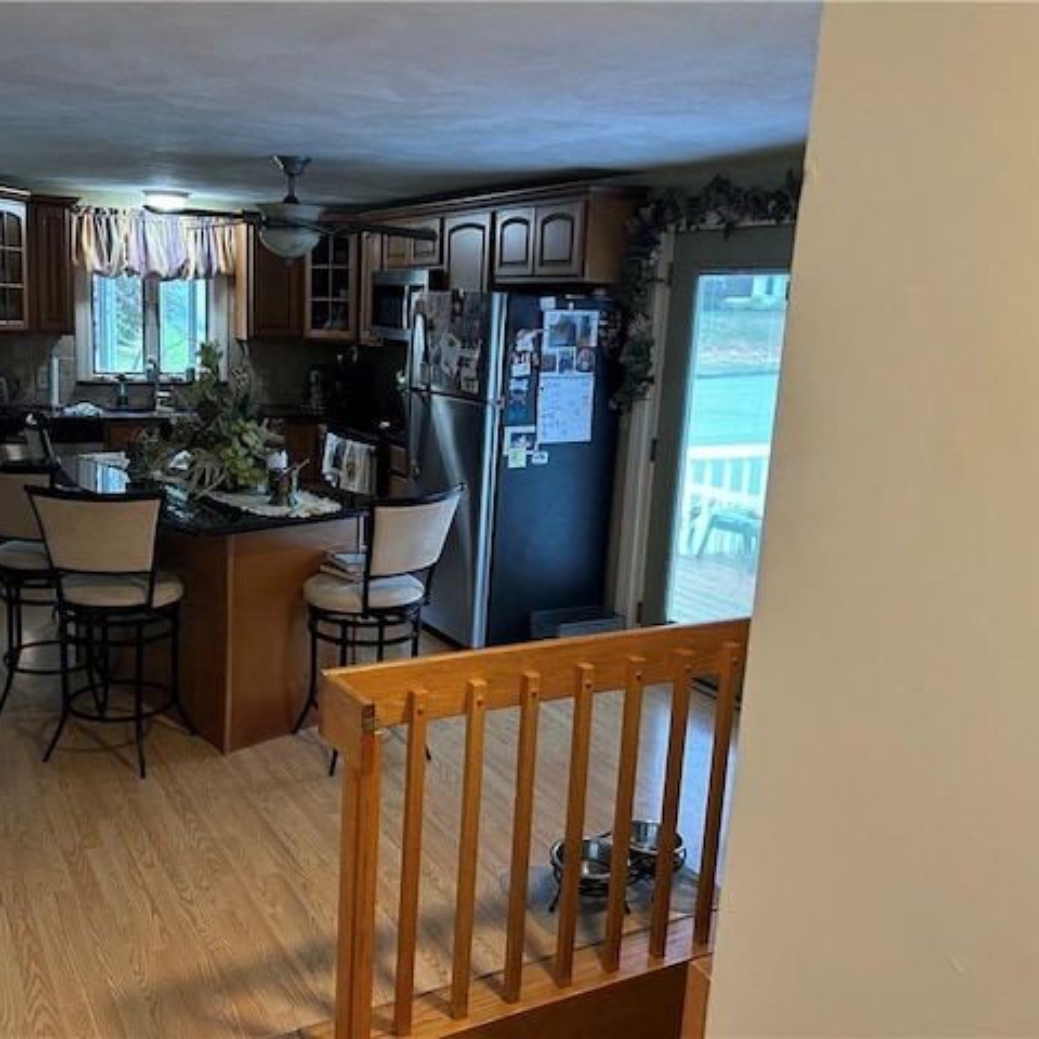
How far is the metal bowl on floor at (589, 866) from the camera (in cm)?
310.7
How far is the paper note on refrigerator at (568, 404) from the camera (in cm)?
508.6
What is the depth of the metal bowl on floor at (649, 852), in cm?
308.4
